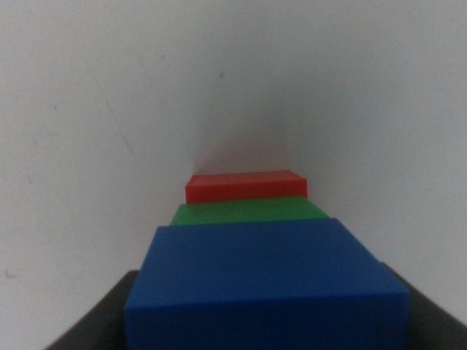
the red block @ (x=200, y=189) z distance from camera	8.3 inches.
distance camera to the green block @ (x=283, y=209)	7.5 inches.
